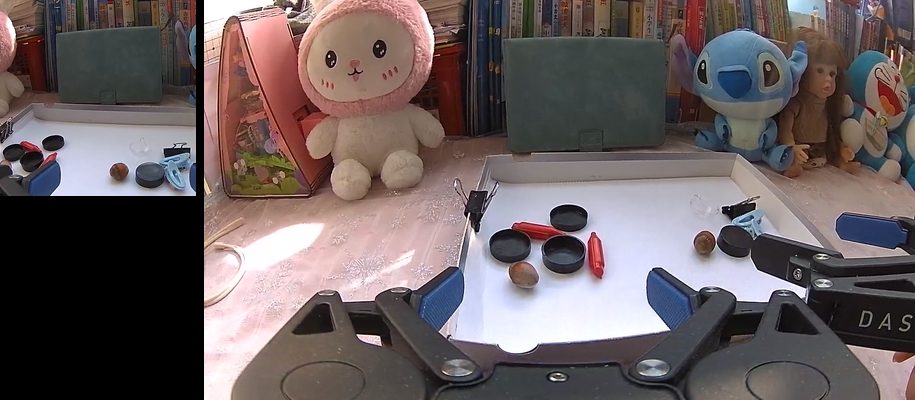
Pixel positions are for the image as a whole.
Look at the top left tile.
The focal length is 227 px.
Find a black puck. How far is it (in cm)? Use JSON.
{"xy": [149, 174], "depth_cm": 24.6}
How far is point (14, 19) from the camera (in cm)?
44.7
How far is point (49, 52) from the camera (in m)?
0.51
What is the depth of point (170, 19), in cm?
46.6
